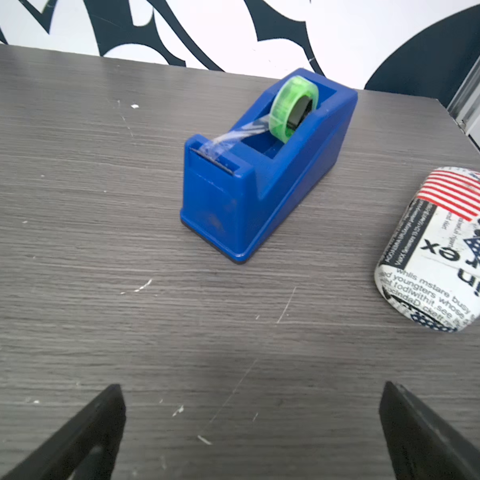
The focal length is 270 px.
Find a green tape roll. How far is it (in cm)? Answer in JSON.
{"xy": [295, 101], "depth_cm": 18.8}
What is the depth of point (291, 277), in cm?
18.6
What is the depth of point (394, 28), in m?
0.36
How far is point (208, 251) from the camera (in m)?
0.19
